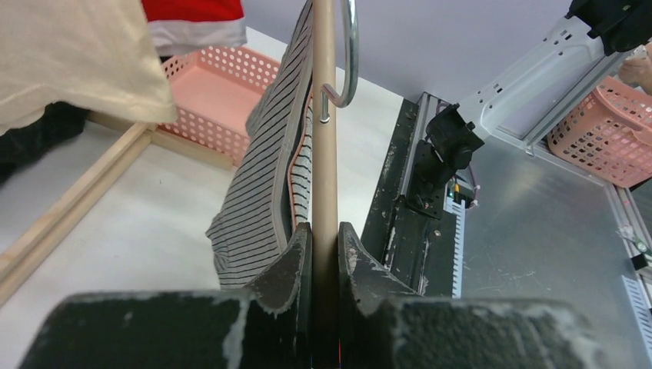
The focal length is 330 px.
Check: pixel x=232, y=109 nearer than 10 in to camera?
No.

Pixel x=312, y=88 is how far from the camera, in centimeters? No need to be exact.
15 cm.

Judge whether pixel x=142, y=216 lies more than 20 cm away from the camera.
Yes.

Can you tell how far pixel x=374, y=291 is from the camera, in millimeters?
77 mm.

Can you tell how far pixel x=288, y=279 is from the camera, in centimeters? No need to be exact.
9 cm.

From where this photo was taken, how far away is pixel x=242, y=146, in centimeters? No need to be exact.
50 cm.

